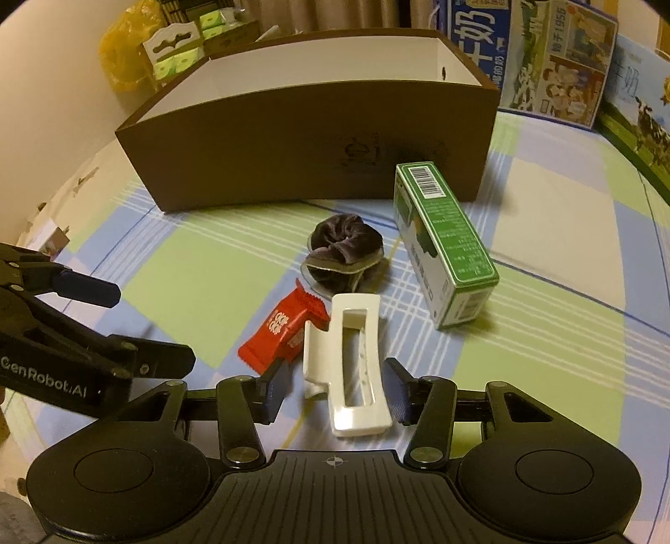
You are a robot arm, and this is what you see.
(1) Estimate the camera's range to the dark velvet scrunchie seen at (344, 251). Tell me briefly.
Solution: Depth: 21.0cm.
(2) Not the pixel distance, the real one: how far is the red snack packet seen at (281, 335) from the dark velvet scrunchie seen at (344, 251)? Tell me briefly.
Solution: They're about 6.9cm apart.
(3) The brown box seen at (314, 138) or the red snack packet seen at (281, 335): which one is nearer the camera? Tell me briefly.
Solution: The red snack packet is in front.
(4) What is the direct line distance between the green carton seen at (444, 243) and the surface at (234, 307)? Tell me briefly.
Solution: roughly 16.1cm
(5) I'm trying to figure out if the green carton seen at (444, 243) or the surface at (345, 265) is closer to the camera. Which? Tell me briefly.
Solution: The green carton seen at (444, 243) is nearer the lens.
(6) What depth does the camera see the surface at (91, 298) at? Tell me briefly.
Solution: About 17.3cm.
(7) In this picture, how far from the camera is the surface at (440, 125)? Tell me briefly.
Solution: 20.8cm.
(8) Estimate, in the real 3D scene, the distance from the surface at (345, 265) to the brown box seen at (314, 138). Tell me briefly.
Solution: 11.1cm
